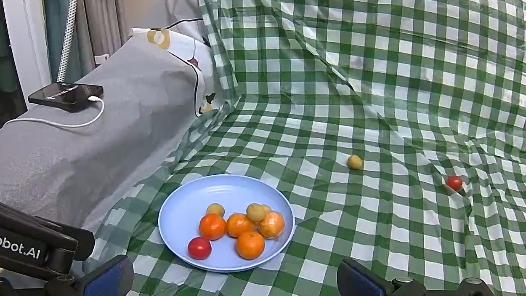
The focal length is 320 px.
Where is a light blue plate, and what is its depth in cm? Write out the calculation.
Position in the image: (188, 206)
Edges: (158, 225), (295, 221)
Apparent size = sqrt((295 - 158)^2 + (225 - 221)^2) = 137 px
Actual size: about 19.7 cm
Distance from the camera = focal length * actual size / apparent size = 320 * 19.7 / 137 = 46.0 cm
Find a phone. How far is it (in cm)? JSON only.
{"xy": [67, 95], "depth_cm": 46.9}
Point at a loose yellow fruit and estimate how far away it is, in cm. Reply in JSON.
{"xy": [354, 161], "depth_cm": 57.6}
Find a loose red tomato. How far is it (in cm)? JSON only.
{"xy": [454, 182], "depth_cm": 50.7}
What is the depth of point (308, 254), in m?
0.42
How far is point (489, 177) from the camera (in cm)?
53.0
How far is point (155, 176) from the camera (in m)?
0.51
